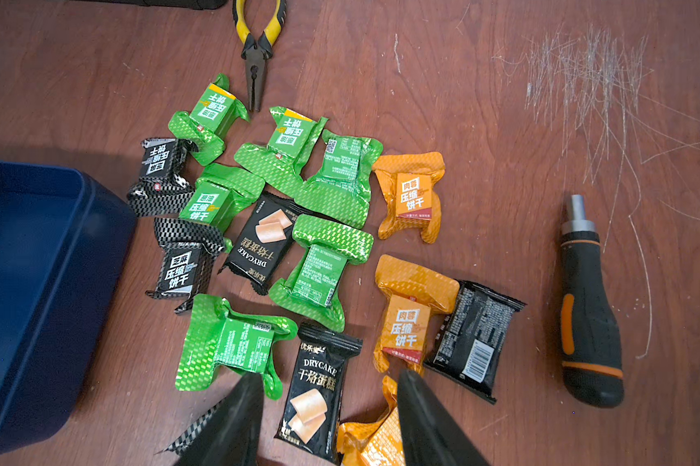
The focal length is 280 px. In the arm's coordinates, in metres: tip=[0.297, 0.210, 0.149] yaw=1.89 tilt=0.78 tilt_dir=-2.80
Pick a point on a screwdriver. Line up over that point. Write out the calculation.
Screwdriver: pixel (589, 328)
Spot straight below the gripper: (340, 358)
Offset right in the image ≈ 0.180 m
Offset up in the image ≈ 0.022 m
Image right, in the arm's axes = (cos(yaw), sin(yaw)) = (cos(1.89), sin(1.89)) = (-0.314, 0.949)
Image up, in the arm's axes = (-sin(yaw), cos(yaw)) = (-0.949, -0.314)
Move = offset right * image right + offset up * image up = 0.180 * (-0.314, 0.949) + 0.022 * (-0.949, -0.314) = (-0.077, 0.164) m
Goal = tip + move = (0.297, 0.210) + (-0.077, 0.164) = (0.220, 0.374) m
Distance to move = sqrt((-0.077)^2 + 0.164^2) = 0.181 m
Lined up to begin with (within 0.02 m)? 0.181 >= 0.02, so no
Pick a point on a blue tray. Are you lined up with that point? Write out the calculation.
Blue tray: pixel (42, 229)
Spot straight below the gripper: (340, 358)
Offset right in the image ≈ -0.285 m
Offset up in the image ≈ 0.101 m
Image right, in the arm's axes = (cos(yaw), sin(yaw)) = (cos(1.89), sin(1.89)) = (-0.314, 0.949)
Image up, in the arm's axes = (-sin(yaw), cos(yaw)) = (-0.949, -0.314)
Move = offset right * image right + offset up * image up = -0.285 * (-0.314, 0.949) + 0.101 * (-0.949, -0.314) = (-0.006, -0.302) m
Goal = tip + move = (0.297, 0.210) + (-0.006, -0.302) = (0.291, -0.092) m
Distance to move = sqrt((-0.006)^2 + (-0.302)^2) = 0.302 m
Lined up (within 0.02 m)? 0.302 >= 0.02, so no
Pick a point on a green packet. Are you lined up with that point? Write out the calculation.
Green packet: pixel (231, 338)
Spot straight below the gripper: (340, 358)
Offset right in the image ≈ -0.085 m
Offset up in the image ≈ 0.012 m
Image right, in the arm's axes = (cos(yaw), sin(yaw)) = (cos(1.89), sin(1.89)) = (-0.314, 0.949)
Image up, in the arm's axes = (-sin(yaw), cos(yaw)) = (-0.949, -0.314)
Move = offset right * image right + offset up * image up = -0.085 * (-0.314, 0.949) + 0.012 * (-0.949, -0.314) = (0.015, -0.084) m
Goal = tip + move = (0.297, 0.210) + (0.015, -0.084) = (0.312, 0.126) m
Distance to move = sqrt(0.015^2 + (-0.084)^2) = 0.085 m
Lined up (within 0.02 m)? 0.085 >= 0.02, so no
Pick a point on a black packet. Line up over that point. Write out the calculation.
Black packet: pixel (469, 338)
Spot straight below the gripper: (340, 358)
Offset right in the image ≈ 0.099 m
Offset up in the image ≈ 0.014 m
Image right, in the arm's axes = (cos(yaw), sin(yaw)) = (cos(1.89), sin(1.89)) = (-0.314, 0.949)
Image up, in the arm's axes = (-sin(yaw), cos(yaw)) = (-0.949, -0.314)
Move = offset right * image right + offset up * image up = 0.099 * (-0.314, 0.949) + 0.014 * (-0.949, -0.314) = (-0.044, 0.090) m
Goal = tip + move = (0.297, 0.210) + (-0.044, 0.090) = (0.253, 0.300) m
Distance to move = sqrt((-0.044)^2 + 0.090^2) = 0.100 m
Lined up to begin with (within 0.02 m)? 0.100 >= 0.02, so no
